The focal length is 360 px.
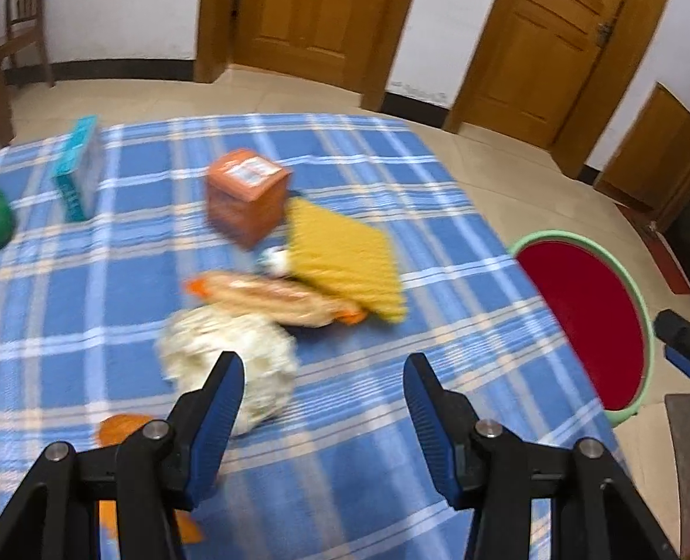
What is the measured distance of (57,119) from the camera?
46.55 inches

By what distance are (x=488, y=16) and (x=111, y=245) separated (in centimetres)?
179.4

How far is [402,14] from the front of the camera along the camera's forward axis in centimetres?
129.3

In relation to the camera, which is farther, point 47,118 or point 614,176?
point 614,176

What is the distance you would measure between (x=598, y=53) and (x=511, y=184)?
117.6 centimetres

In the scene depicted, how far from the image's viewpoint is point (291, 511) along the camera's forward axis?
0.498ft

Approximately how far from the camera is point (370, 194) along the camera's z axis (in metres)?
0.317

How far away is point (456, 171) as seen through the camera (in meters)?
1.506

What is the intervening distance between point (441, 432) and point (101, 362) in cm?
18.8

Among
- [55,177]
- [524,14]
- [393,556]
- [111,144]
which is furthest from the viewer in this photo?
[524,14]

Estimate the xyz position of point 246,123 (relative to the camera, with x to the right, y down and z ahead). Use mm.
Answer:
(-106, -170, 354)

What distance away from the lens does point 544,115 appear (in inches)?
73.13

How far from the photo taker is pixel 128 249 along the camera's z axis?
222 millimetres

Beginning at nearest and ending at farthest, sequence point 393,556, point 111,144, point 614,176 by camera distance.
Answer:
point 393,556
point 111,144
point 614,176

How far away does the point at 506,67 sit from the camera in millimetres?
1632

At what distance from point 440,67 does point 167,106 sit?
1311 millimetres

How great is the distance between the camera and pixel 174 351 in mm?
160

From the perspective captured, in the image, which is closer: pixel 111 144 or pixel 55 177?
pixel 55 177

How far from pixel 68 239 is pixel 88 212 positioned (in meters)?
0.027

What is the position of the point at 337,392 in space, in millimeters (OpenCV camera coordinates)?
(-4, 64, 198)

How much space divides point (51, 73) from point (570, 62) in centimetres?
307.6

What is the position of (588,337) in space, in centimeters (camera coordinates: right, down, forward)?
(35.5, 8.6, 43.4)

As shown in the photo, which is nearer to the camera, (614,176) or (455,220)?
(455,220)
